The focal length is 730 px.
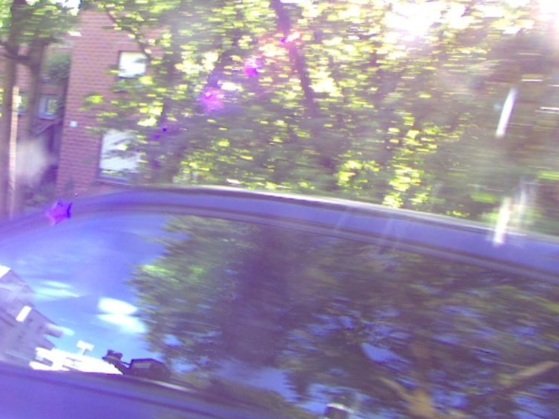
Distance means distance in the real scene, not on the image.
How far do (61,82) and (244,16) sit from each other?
1550 centimetres

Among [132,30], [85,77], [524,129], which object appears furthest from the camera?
[85,77]

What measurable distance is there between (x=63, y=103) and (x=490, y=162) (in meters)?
20.1

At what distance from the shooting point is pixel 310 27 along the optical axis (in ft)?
30.7

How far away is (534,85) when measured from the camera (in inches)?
179

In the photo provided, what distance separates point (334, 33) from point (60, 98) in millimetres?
15282

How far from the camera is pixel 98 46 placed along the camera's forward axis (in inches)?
860

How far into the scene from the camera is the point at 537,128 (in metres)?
4.77

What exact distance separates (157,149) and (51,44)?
4.91ft

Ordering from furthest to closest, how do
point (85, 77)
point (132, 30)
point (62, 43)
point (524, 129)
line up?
1. point (85, 77)
2. point (132, 30)
3. point (62, 43)
4. point (524, 129)

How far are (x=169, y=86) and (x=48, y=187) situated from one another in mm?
12448

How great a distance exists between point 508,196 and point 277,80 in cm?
663

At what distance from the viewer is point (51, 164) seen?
2319cm

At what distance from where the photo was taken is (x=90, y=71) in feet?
71.9

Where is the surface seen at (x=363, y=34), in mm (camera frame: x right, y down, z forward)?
(966, -2072, 9275)

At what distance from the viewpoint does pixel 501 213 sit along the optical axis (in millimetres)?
4723

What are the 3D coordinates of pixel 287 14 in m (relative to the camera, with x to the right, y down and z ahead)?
(0.05, -1.77, 6.96)

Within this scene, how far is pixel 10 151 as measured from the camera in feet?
37.1

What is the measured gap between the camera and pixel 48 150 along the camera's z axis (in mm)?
22969

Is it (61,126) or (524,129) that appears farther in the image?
(61,126)

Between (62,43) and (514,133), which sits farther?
(62,43)

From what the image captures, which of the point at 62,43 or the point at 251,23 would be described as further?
the point at 251,23

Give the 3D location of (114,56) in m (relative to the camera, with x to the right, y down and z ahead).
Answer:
(-5.07, -4.54, 21.73)
